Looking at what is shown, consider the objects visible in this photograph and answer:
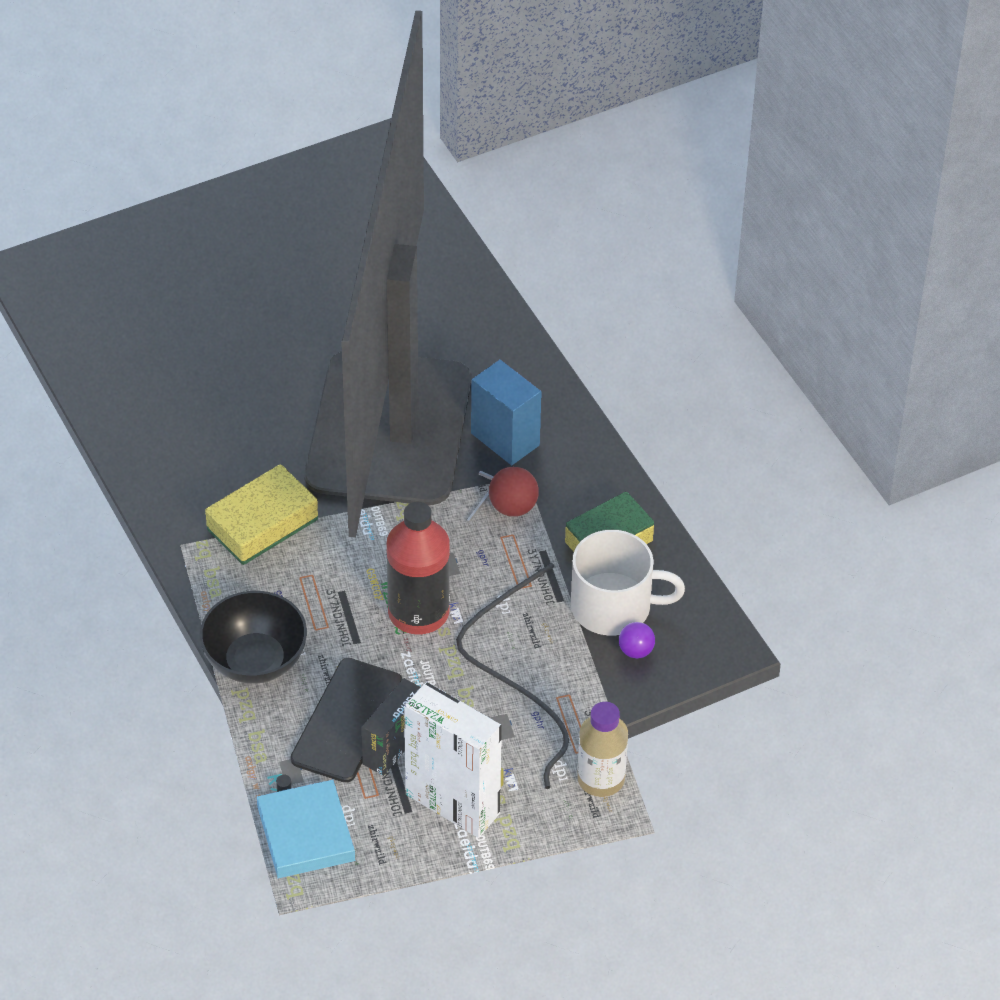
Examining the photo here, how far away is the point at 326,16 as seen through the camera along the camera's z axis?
5.632 meters

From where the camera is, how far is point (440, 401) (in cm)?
387.4

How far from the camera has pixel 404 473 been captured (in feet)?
12.476

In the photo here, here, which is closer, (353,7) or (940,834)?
(940,834)

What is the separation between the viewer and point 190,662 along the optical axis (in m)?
4.747

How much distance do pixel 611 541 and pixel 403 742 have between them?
13.28 inches

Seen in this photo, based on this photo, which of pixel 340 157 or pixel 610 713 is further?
pixel 340 157

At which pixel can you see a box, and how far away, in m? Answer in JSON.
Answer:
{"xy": [387, 729], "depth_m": 3.496}

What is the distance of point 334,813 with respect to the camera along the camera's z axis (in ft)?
11.437

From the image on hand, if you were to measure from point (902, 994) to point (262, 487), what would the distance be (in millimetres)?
1234

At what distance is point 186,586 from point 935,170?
4.249 feet

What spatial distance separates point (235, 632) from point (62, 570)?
49.19 inches

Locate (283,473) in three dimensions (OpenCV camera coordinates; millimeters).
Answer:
(-246, -30, 3766)

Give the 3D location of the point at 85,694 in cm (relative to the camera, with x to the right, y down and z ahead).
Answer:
(-58.8, 27.6, 470.8)

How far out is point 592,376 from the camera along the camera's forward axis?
511.0 centimetres

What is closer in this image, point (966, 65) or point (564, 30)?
point (966, 65)

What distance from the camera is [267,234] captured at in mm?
4064

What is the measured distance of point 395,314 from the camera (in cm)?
366.8
